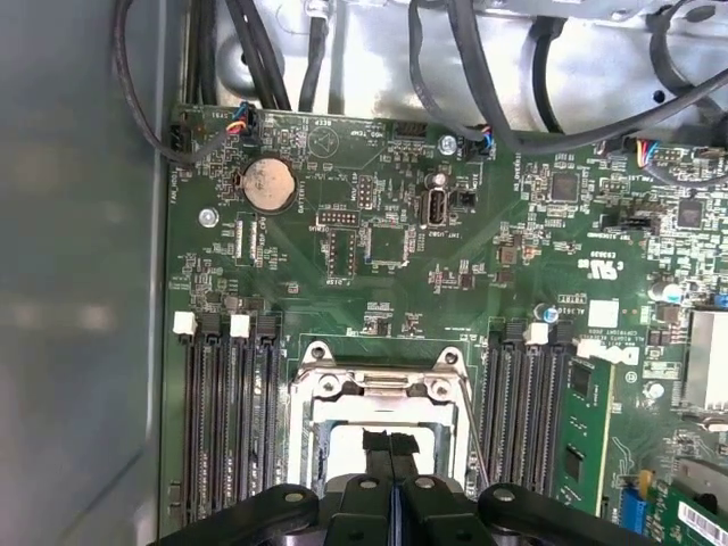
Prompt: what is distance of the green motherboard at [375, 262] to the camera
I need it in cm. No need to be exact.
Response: 19 centimeters

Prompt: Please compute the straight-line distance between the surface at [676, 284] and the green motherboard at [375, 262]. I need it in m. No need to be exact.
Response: 0.13 meters

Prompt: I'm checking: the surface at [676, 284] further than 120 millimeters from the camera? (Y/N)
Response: Y

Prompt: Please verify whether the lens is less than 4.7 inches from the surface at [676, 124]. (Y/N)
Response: N

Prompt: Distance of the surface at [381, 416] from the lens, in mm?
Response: 185 millimeters

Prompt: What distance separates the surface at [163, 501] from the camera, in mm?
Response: 188 millimeters

